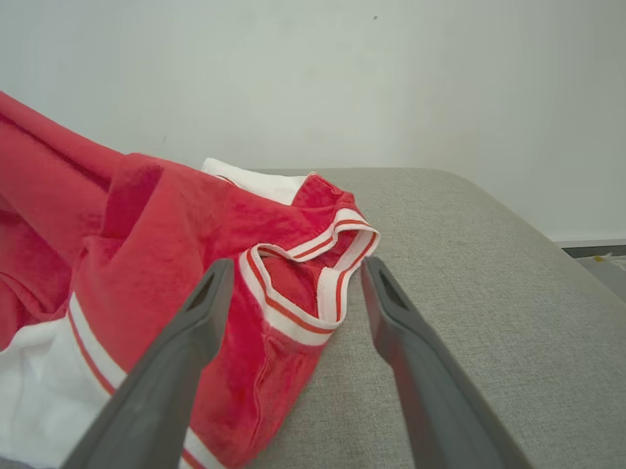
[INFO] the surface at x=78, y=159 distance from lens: 0.222 m
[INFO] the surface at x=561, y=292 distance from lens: 0.268 m
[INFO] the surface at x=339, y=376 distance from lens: 0.189 m
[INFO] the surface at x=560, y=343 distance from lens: 0.218 m
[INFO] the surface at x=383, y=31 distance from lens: 0.573 m
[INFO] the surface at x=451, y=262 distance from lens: 0.286 m
